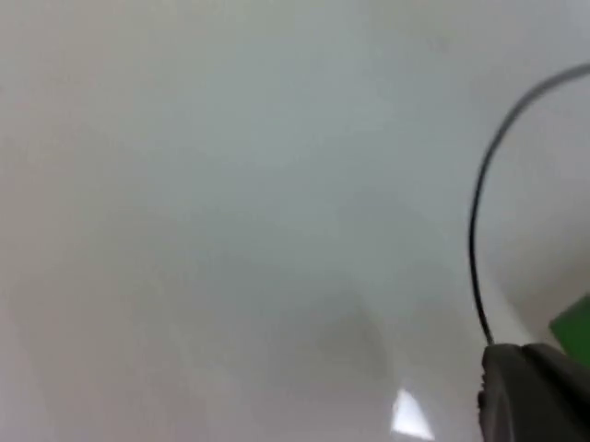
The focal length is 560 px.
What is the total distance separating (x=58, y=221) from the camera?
17.7 cm

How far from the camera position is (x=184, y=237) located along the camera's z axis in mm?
180

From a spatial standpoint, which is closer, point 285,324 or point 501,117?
point 285,324

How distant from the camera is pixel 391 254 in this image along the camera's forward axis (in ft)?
0.61

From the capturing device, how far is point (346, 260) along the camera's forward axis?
18.4 centimetres

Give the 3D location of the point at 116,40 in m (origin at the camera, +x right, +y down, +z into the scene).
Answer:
(-0.061, -0.064, 0.191)

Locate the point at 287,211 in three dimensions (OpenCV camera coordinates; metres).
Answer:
(-0.004, -0.006, 0.185)

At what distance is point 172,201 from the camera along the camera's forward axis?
0.18 meters

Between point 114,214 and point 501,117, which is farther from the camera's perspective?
point 501,117

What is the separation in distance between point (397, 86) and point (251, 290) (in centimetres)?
8.7

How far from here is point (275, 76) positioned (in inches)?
7.64

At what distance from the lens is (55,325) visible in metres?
0.17

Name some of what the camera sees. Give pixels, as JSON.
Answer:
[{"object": "green cube", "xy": [576, 327]}]

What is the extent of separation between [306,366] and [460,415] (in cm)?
5.0

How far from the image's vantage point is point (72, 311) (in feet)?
0.56

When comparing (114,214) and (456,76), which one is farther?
(456,76)

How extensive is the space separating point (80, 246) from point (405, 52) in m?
0.13

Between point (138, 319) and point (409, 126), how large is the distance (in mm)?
110
